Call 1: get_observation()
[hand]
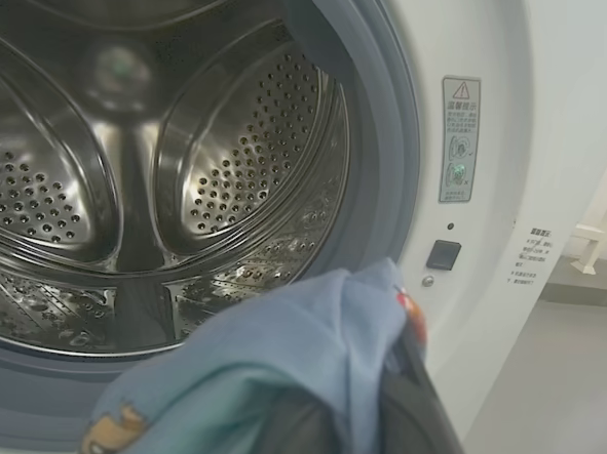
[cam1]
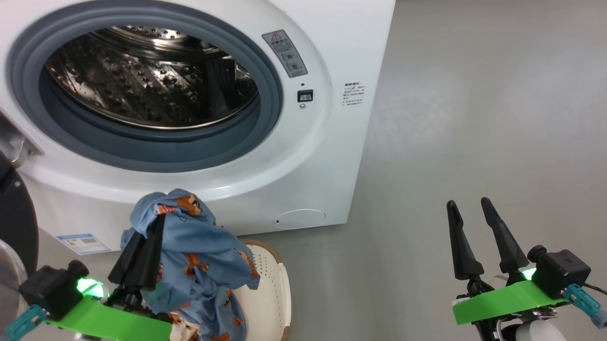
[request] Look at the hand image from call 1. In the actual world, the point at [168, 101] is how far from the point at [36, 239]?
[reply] The distance separating the point at [168, 101] and the point at [36, 239] is roughly 20.0 cm.
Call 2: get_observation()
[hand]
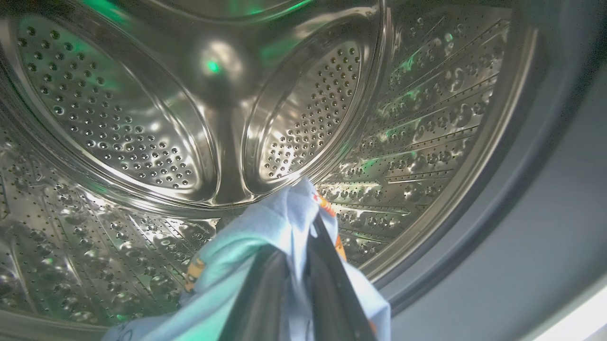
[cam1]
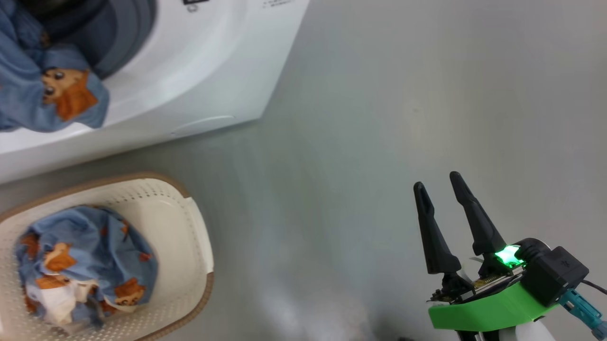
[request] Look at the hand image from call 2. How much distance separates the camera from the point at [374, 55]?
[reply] The distance between the camera and the point at [374, 55] comes out to 27.9 cm.
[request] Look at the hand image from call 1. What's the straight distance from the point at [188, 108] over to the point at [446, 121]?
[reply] The vector from the point at [188, 108] to the point at [446, 121] has a length of 33.6 cm.
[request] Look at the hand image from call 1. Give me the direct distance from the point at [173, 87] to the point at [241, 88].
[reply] The 3D distance between the point at [173, 87] and the point at [241, 88] comes to 6.8 cm.
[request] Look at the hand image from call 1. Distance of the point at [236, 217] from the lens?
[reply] In camera coordinates, the point at [236, 217] has a depth of 60.5 cm.
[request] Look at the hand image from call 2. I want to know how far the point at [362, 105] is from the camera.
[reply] The point at [362, 105] has a depth from the camera of 31.1 cm.
